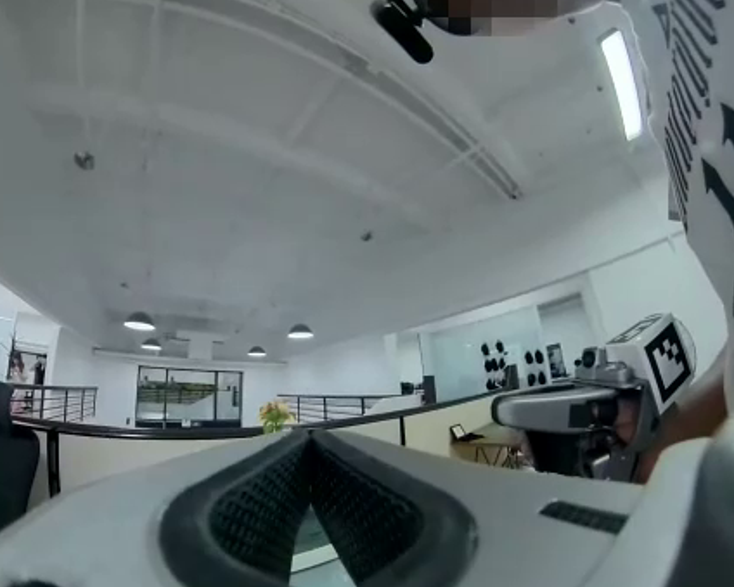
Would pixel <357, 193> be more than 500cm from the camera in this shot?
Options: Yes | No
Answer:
No
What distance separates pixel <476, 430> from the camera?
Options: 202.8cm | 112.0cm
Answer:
202.8cm
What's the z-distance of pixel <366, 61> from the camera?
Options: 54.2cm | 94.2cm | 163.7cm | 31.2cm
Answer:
163.7cm
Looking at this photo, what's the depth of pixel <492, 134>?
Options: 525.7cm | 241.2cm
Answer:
241.2cm
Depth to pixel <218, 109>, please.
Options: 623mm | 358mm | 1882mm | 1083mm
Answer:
1882mm
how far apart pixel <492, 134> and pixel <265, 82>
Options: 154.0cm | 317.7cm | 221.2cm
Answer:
221.2cm
